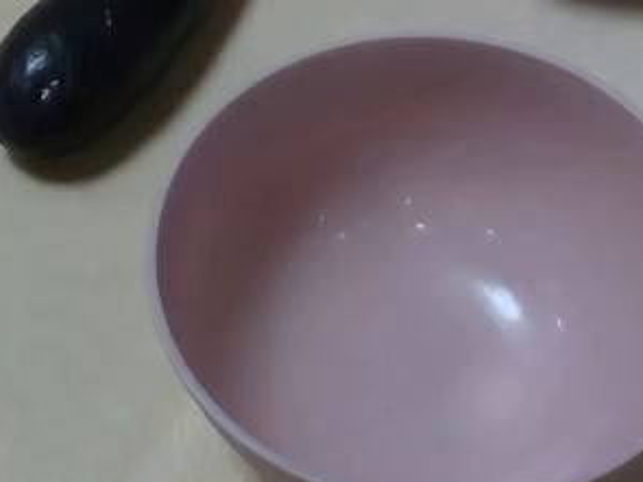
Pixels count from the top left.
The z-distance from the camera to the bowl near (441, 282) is 41.2 cm.
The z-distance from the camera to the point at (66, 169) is 44.9 cm.
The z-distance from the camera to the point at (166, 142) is 45.7 cm.
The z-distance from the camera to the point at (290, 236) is 40.4 cm.
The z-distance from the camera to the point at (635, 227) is 38.1 cm.
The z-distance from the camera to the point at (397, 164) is 41.0 cm.
